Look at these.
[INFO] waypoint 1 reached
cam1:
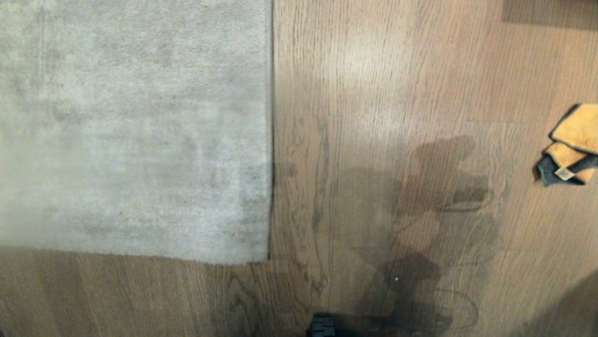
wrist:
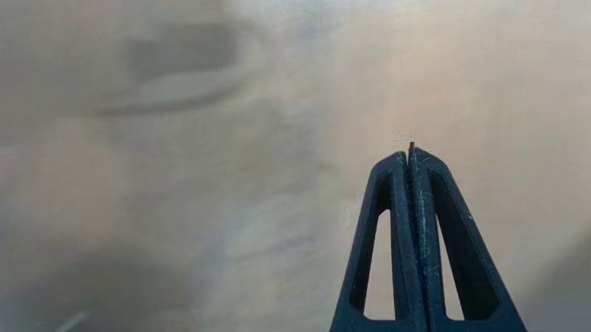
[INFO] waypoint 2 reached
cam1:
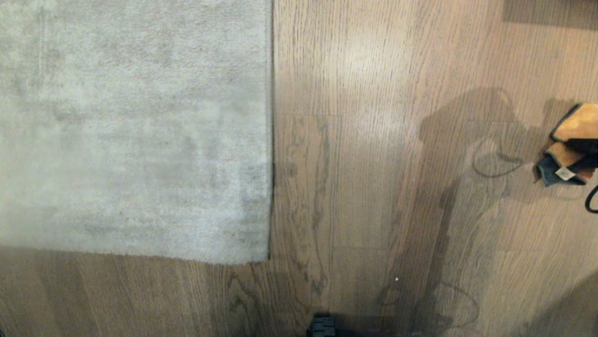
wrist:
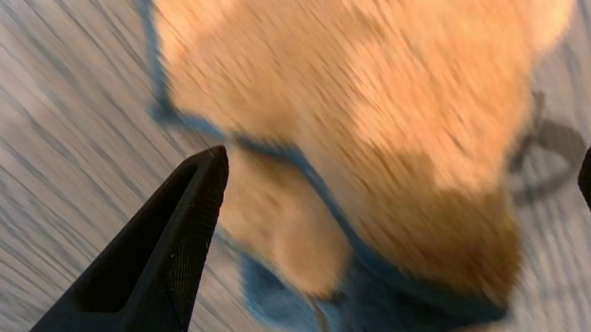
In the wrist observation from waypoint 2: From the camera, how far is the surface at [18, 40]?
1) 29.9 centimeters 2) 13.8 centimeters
2
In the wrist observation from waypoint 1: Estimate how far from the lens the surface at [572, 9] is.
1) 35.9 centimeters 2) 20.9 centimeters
1
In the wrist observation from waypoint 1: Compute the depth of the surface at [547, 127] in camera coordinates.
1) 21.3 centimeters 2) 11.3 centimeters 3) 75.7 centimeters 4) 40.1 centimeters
4
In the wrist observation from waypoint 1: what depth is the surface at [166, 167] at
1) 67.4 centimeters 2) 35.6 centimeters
2
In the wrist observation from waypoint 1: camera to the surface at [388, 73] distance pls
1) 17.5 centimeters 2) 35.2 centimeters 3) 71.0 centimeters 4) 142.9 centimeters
2
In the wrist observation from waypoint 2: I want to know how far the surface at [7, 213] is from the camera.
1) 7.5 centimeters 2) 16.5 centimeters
2
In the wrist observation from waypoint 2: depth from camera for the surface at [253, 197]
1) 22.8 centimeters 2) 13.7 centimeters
2
